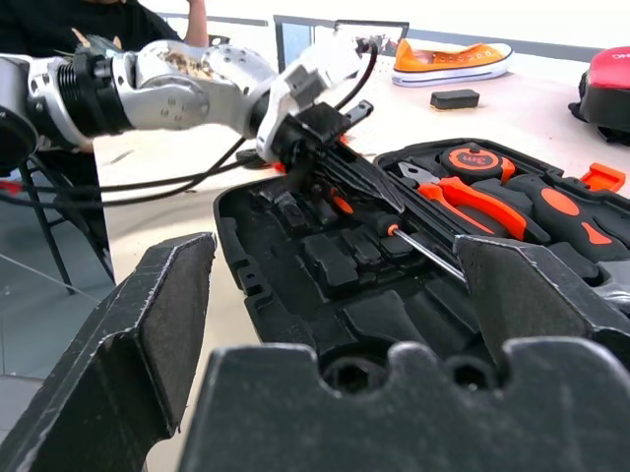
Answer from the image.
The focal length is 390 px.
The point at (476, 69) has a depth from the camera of 71.6 centimetres.
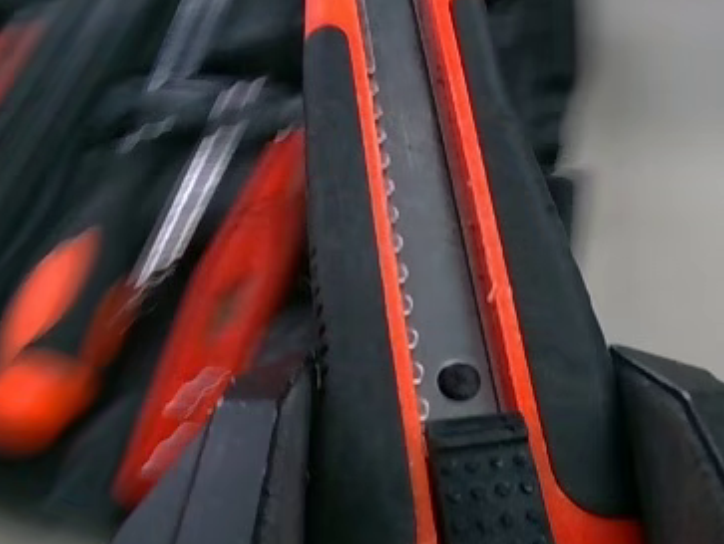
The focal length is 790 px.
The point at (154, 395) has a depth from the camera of 16.7 centimetres.
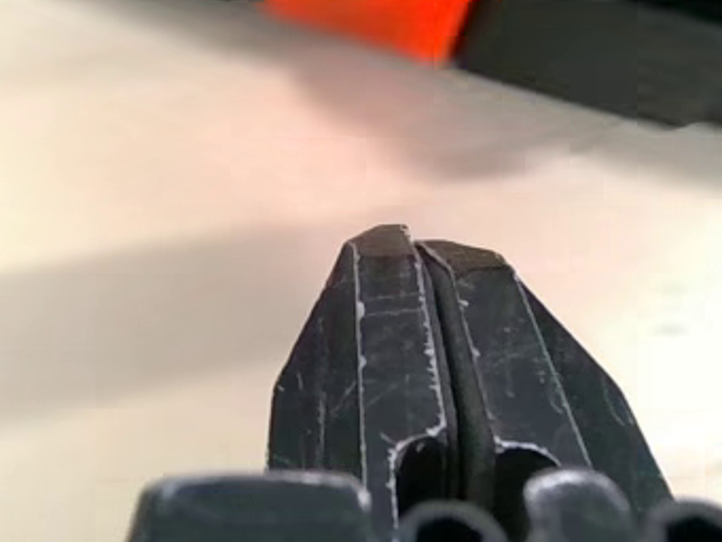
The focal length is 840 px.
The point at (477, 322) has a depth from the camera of 7.5 centimetres.
